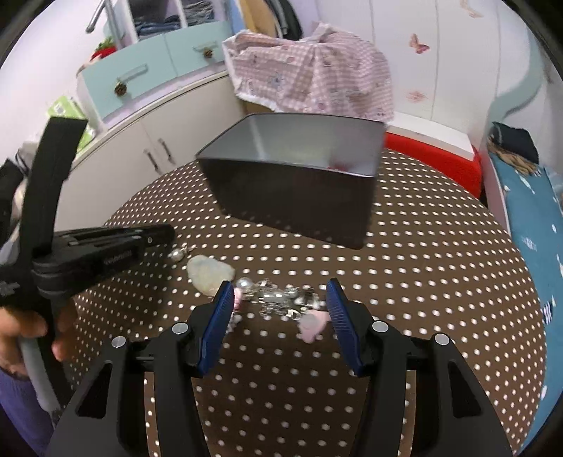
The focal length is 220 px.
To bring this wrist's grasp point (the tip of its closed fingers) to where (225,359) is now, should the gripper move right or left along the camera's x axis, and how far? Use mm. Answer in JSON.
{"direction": "left", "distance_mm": 36}

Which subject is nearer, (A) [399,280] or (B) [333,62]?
(A) [399,280]

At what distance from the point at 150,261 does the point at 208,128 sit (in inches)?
33.07

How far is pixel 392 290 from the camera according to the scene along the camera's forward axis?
135mm

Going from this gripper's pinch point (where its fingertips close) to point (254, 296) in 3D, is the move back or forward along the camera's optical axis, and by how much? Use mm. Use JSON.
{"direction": "forward", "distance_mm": 19}

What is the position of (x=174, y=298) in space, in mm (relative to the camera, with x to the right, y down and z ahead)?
(-86, 53, 162)

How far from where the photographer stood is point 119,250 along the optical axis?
103mm

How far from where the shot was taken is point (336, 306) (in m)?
0.10

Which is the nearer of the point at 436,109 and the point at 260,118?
the point at 260,118

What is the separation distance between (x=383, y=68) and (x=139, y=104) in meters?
1.21

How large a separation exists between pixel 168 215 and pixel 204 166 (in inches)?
3.92

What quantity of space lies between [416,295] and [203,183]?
25.9 centimetres

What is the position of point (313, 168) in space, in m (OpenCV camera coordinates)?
(0.021, -0.039, 0.124)

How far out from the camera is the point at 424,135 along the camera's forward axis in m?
0.86

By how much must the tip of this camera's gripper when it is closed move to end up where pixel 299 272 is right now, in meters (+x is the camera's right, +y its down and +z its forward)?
(0.015, -0.009, 0.030)

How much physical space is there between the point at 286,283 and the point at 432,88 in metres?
1.46

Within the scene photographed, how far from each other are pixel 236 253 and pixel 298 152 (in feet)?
0.31

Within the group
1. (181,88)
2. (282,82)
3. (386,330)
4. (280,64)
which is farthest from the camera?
(181,88)

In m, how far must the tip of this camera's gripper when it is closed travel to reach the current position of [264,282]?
0.03

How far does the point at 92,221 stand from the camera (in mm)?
574

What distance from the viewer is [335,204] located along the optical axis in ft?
0.45

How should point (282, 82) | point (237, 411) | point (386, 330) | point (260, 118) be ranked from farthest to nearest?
point (282, 82)
point (260, 118)
point (237, 411)
point (386, 330)

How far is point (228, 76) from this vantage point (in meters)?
0.79

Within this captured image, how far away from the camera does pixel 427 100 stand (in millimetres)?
906

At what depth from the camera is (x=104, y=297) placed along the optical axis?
6.79 inches

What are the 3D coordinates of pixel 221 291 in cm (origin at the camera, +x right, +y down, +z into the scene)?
(-2.8, 2.8, 10.4)

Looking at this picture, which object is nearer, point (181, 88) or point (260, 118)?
point (260, 118)
